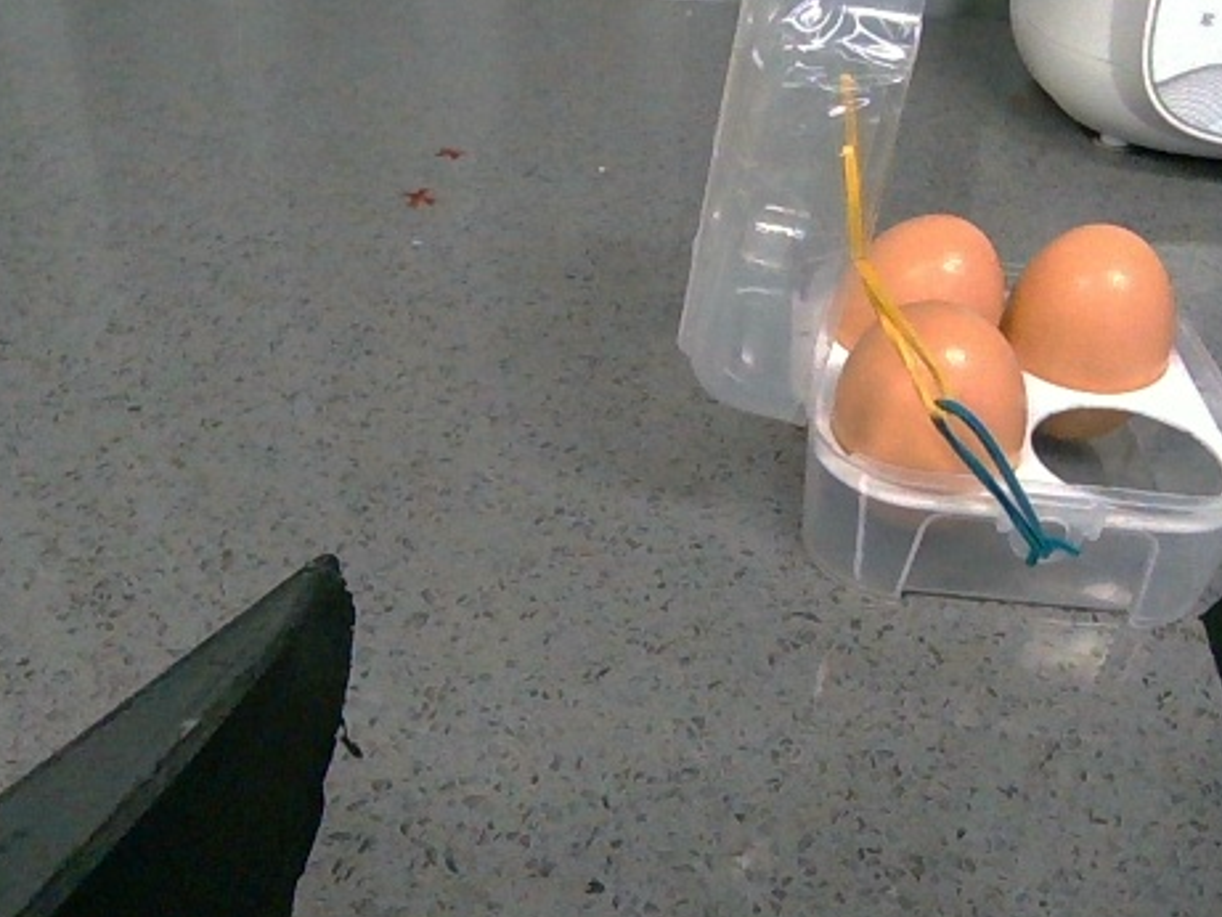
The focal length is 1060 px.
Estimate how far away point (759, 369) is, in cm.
23.2
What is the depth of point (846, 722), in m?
0.205
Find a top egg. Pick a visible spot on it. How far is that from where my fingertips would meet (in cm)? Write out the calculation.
Where the fingertips would meet: pixel (780, 596), depth ~ 10.2 cm
Top egg: pixel (1093, 311), depth ~ 24.9 cm
Forward = object depth - fingertip depth = 24.9 - 10.2 = 14.7 cm
Right of the fingertips ~ 8.7 cm
Down from the fingertips ~ -3.6 cm
Straight-line distance = sqrt(forward**2 + right**2 + down**2) = sqrt(14.7**2 + 8.7**2 + (-3.6)**2) = 17.5 cm
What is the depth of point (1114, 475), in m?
0.247
